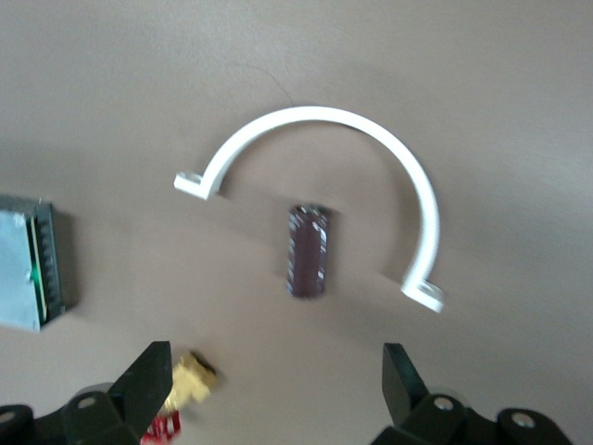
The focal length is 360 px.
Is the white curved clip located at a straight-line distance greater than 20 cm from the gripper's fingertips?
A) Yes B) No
B) No

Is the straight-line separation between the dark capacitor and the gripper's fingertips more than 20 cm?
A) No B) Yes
A) No

